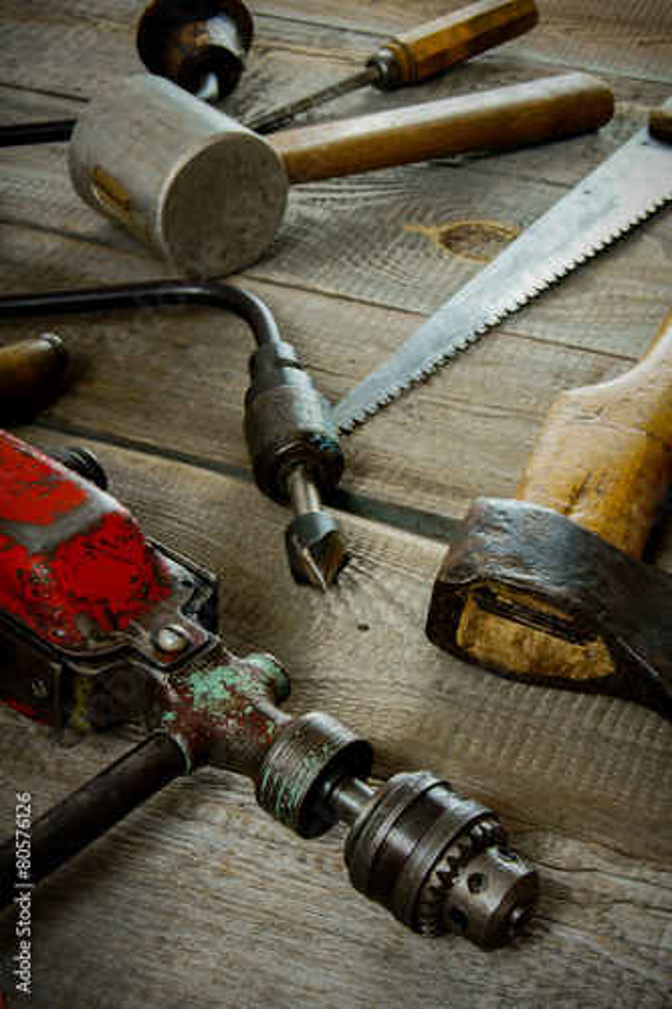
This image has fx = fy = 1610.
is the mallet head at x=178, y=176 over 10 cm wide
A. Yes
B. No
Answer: B.
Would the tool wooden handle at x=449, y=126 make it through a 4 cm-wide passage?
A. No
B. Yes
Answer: B.
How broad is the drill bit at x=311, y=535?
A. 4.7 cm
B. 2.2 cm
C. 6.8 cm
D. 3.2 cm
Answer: B.
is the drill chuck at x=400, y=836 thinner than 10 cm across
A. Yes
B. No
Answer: A.
